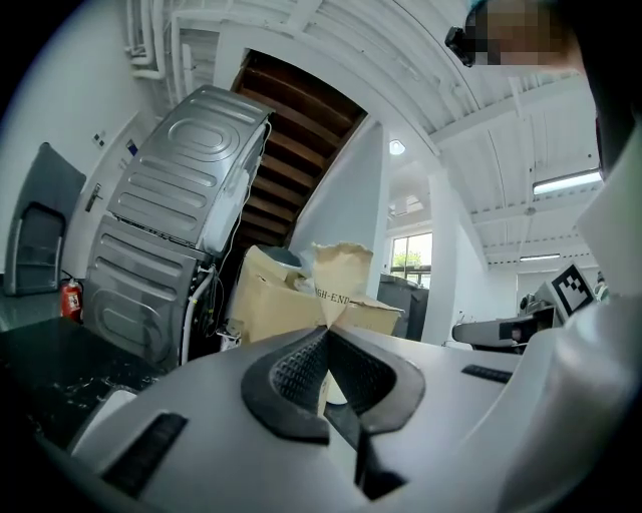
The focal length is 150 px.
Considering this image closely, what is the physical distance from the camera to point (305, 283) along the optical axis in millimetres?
484

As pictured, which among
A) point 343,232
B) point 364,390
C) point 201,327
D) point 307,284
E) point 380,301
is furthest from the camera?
point 343,232

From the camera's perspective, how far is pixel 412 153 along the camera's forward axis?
1.33m

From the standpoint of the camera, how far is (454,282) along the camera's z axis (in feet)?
3.40

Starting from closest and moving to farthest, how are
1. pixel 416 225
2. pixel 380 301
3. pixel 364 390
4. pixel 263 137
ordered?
1. pixel 364 390
2. pixel 263 137
3. pixel 380 301
4. pixel 416 225

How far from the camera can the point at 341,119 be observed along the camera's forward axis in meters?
1.20

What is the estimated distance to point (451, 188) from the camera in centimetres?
127.1

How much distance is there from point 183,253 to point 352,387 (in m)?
0.65

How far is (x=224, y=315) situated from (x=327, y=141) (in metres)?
1.88

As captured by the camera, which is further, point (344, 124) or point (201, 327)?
point (344, 124)

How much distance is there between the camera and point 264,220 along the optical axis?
80.69 inches

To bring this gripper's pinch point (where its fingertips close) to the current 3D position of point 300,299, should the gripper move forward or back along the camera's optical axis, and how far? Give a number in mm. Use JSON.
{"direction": "forward", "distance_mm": 255}

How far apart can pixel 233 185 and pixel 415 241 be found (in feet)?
10.13

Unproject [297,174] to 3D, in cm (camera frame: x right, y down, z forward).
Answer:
(-29.1, -93.1, 163.8)

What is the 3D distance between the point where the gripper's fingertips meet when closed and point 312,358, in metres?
0.03

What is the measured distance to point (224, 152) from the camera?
515 millimetres

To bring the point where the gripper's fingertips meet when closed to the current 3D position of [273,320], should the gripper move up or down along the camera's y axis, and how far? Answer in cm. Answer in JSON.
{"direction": "down", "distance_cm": 10.8}

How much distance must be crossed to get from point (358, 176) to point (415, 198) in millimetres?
1688

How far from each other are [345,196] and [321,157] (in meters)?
0.65

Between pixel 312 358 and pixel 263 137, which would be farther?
pixel 263 137

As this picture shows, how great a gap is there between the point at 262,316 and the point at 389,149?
1482 millimetres

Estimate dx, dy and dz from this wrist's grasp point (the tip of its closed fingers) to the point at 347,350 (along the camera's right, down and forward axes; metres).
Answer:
(0.007, 0.004, -0.029)

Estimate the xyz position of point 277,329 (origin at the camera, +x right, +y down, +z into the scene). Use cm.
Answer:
(-11.2, 18.7, 34.6)

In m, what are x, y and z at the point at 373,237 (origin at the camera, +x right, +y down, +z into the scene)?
(0.306, -0.098, 0.874)

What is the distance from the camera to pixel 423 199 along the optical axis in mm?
2237

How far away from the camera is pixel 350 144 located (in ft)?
5.35

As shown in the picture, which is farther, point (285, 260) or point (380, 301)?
point (285, 260)
